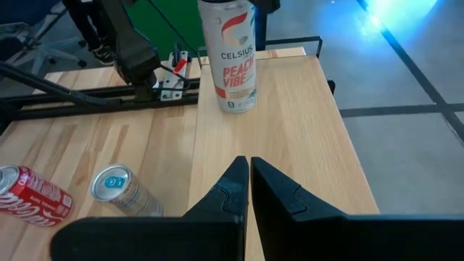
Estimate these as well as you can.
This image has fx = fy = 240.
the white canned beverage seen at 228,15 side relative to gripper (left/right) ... left
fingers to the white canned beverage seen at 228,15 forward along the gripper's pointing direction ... 0.168 m
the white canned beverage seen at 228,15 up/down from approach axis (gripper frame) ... up: 0.079 m
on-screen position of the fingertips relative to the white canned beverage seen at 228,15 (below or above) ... below
